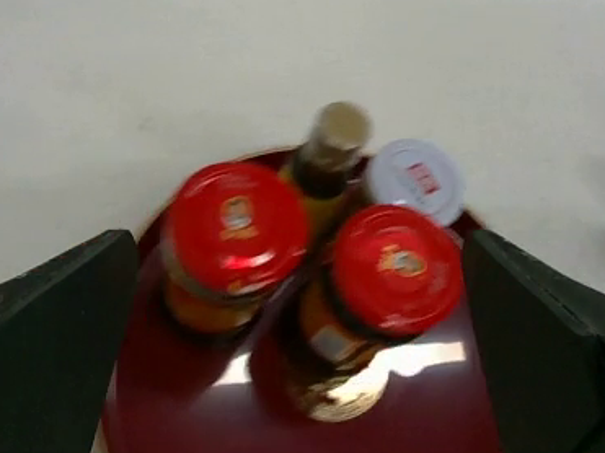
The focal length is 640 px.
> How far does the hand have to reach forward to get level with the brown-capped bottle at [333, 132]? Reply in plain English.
13.2 centimeters forward.
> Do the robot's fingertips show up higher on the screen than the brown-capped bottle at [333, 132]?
No.
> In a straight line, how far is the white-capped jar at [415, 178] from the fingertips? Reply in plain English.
Distance is 24.2 centimeters.
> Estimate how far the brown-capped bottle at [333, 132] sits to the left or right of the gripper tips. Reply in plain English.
Close to 1.3 centimeters to the right.
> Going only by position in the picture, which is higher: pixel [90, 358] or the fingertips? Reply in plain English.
In the picture, the fingertips appear higher than pixel [90, 358].
